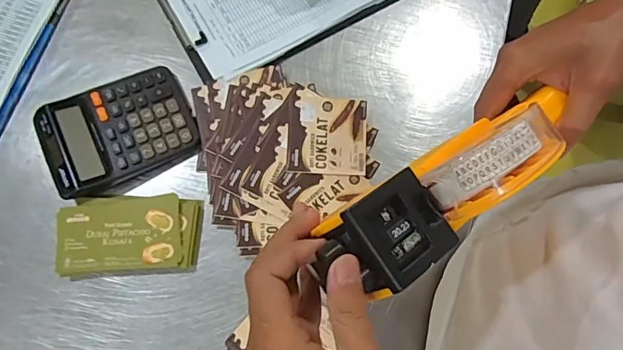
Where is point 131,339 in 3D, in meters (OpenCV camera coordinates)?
(-0.192, 0.178, 0.509)

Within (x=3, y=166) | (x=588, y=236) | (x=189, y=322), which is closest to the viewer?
(x=588, y=236)

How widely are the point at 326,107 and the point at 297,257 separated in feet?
1.029

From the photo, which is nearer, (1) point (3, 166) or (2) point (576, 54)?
(2) point (576, 54)

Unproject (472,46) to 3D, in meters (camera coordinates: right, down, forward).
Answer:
(0.203, -0.162, 0.568)

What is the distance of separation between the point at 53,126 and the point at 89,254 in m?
0.152

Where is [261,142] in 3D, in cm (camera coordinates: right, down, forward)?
(-5.5, -3.7, 52.7)

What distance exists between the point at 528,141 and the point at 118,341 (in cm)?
46.6

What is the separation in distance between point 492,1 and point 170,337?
560 mm

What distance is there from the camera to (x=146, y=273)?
0.521 metres

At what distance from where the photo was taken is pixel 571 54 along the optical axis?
294mm

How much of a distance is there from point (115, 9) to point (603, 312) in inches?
24.50

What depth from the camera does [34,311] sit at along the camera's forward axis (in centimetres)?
52.1

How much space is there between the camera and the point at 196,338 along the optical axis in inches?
19.92

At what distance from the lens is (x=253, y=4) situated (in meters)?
0.596

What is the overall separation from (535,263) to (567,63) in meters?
0.137

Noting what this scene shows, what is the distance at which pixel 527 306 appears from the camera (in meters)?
0.293

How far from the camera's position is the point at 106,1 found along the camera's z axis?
61.4 cm

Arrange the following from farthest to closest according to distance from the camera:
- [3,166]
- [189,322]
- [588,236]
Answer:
[3,166] → [189,322] → [588,236]

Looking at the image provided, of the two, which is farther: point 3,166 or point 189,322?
point 3,166

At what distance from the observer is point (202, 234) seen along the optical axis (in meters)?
0.527

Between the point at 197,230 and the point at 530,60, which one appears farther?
the point at 197,230

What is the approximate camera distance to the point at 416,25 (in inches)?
22.84
